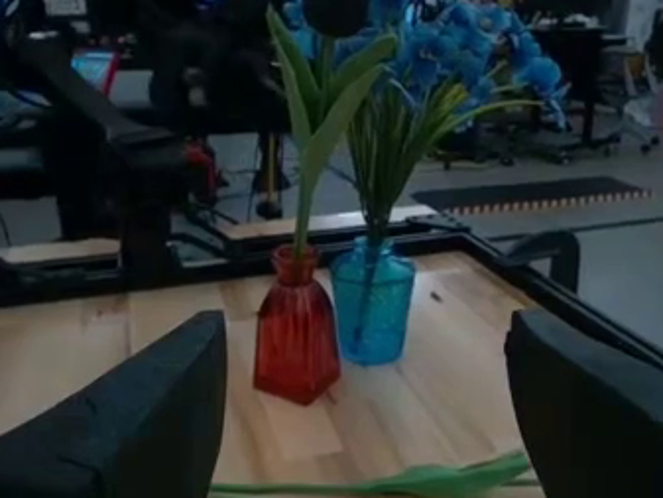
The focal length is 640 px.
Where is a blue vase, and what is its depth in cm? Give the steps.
Position in the image: (374, 274)
Edge pixels: (372, 250), (372, 365)
Size in the image = 365 − 250 = 115 px
Physical size ≈ 9.3 cm
Depth = focal length × physical size / size in the image = 640 × 9.3 / 115 = 51.8 cm
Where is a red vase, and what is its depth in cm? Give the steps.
Position in the image: (296, 349)
Edge pixels: (294, 399), (305, 250)
Size in the image = √((305 − 294)² + (399 − 250)²) = 149 px
Physical size ≈ 11.1 cm
Depth = focal length × physical size / size in the image = 640 × 11.1 / 149 = 47.7 cm
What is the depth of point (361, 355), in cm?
52.0
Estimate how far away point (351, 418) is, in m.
0.455
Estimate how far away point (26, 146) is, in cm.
103.4
